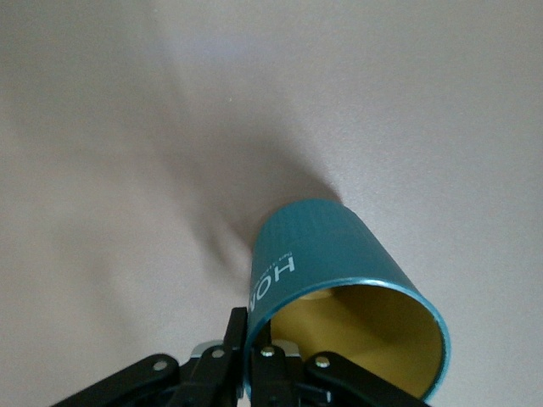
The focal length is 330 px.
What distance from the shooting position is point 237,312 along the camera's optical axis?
0.153 metres

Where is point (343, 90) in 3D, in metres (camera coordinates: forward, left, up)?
(0.207, -0.044, 0.072)

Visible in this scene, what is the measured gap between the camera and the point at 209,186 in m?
0.219

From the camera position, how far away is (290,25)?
0.193 meters

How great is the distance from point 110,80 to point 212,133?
67 millimetres

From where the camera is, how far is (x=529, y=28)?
204 mm

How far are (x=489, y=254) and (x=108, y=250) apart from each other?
286 mm

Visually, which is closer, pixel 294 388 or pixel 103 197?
pixel 294 388

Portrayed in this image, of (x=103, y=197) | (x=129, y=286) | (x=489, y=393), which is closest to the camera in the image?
(x=103, y=197)

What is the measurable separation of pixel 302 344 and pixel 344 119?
140 millimetres

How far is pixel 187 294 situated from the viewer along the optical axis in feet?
0.798

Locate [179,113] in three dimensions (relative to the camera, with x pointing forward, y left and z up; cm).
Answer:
(20.4, 5.9, 5.7)

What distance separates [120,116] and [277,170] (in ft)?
0.339

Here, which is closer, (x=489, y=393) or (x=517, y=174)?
(x=517, y=174)

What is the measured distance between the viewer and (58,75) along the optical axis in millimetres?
192

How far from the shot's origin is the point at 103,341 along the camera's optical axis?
0.820ft

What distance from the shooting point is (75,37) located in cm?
18.7

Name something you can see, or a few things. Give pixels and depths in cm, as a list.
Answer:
- cup [330,246]: 13.6 cm
